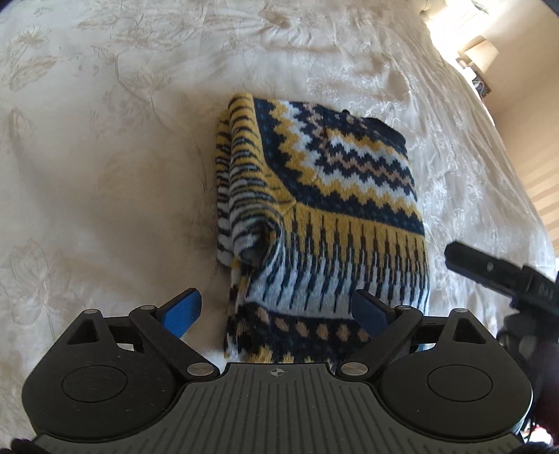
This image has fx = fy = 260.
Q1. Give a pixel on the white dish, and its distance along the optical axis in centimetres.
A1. White dish not found.

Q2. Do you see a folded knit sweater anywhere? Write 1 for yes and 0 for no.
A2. 1

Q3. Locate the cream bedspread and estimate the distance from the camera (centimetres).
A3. x=105, y=175, 16 centimetres

